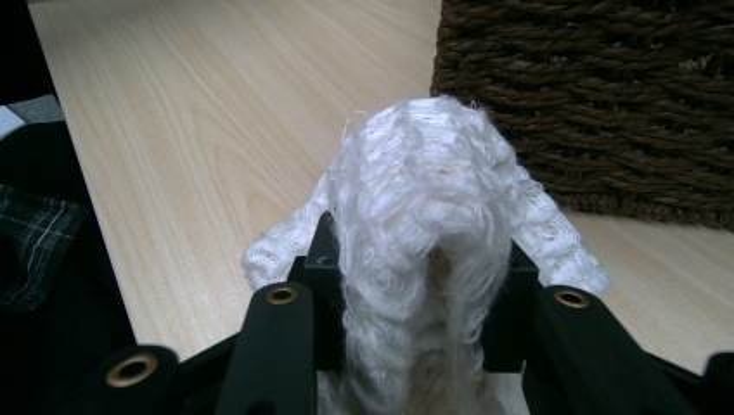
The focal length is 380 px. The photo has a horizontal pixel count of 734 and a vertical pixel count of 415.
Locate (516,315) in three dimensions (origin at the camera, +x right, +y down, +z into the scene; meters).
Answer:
(0.031, 0.022, 0.076)

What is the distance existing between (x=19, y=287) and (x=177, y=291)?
0.583 ft

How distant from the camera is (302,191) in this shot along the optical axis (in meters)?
0.186

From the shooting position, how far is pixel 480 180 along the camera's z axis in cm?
7.6

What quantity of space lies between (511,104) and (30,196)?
31.7 cm

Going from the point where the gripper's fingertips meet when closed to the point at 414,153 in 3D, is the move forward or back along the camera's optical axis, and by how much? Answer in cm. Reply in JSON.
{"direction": "back", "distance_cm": 3.2}

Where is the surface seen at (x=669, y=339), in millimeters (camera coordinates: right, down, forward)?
(108, 48, 134)

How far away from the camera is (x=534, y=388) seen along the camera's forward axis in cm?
7.0

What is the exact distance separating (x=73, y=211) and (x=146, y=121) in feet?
0.325

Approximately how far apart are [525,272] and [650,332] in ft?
0.327

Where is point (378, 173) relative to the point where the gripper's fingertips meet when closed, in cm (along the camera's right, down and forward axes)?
(-0.6, -1.4, -3.3)

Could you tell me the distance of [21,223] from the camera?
256 mm

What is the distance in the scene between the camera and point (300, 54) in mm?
256

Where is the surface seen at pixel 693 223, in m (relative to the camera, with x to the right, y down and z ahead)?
(0.138, 0.007, 0.158)

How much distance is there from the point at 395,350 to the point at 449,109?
57mm

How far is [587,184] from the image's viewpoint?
165mm

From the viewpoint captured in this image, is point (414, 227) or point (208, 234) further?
point (208, 234)

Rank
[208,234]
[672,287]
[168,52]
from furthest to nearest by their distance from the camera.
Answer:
[168,52] → [208,234] → [672,287]

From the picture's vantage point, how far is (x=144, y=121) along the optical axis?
0.739 feet

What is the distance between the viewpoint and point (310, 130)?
211 mm

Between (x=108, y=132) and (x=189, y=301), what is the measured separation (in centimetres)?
13.4

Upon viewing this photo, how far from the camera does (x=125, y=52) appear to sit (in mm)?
273

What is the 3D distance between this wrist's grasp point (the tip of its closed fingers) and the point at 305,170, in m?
0.094

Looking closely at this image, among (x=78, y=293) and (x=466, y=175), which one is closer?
(x=466, y=175)

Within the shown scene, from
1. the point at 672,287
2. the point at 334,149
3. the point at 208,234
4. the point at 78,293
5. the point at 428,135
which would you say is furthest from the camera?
the point at 78,293

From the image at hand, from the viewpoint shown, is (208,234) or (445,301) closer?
(445,301)

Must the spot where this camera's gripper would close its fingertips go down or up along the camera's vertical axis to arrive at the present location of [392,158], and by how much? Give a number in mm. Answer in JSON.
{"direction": "up", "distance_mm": 17}
